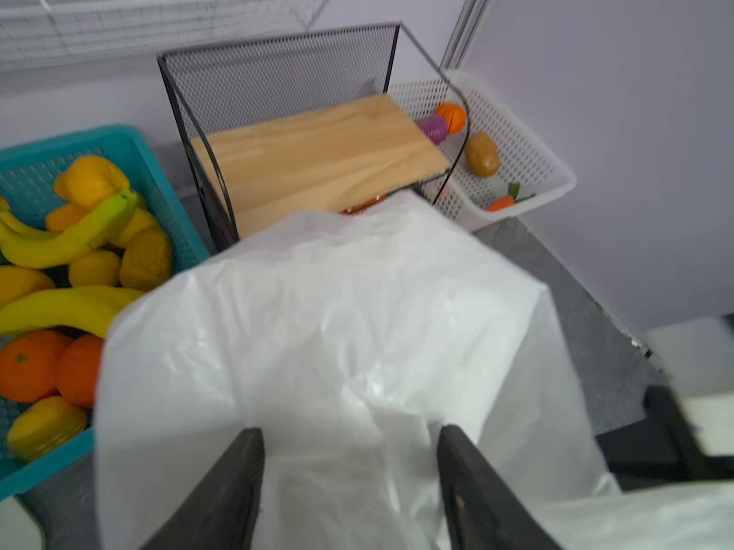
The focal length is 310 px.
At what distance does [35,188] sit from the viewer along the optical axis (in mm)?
367

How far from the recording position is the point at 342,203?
343 millimetres

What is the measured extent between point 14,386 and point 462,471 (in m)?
0.433

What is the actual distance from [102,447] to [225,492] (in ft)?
0.160

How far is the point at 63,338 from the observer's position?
12.52 inches

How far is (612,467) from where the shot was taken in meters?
0.157

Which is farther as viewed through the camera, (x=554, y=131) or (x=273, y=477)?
(x=554, y=131)

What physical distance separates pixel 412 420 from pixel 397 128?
1.311ft

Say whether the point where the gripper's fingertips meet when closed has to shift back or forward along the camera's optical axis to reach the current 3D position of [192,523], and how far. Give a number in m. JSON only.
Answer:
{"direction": "back", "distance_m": 0.036}

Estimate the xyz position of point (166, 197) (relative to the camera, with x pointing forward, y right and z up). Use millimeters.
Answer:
(362, -248, 89)

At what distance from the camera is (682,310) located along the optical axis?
0.570 metres

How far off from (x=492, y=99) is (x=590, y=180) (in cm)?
24.4

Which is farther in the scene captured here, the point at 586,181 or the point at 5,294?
the point at 586,181

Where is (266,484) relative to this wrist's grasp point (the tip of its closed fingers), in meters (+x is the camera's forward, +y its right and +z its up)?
(0.000, -0.024, -0.011)

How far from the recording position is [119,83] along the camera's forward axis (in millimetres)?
363

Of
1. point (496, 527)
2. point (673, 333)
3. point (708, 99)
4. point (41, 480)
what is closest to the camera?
point (496, 527)

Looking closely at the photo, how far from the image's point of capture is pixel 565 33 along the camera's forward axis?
1.792 ft

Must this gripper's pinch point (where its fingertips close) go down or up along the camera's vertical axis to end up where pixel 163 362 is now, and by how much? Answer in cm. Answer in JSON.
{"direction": "up", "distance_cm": 2.3}

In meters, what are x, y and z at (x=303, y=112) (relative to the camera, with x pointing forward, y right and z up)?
(0.398, -0.085, 0.199)

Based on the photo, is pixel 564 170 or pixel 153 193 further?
pixel 564 170

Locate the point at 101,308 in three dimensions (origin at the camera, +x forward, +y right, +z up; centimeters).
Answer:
(28.3, -26.0, -3.0)

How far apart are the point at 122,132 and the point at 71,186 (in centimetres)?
9.7

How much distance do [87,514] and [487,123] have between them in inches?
33.35

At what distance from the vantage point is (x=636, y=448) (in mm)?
157

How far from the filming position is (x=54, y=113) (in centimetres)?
34.5

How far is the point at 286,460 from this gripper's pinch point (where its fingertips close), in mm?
19

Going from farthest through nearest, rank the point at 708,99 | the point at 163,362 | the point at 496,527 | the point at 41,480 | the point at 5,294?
the point at 708,99, the point at 5,294, the point at 41,480, the point at 163,362, the point at 496,527
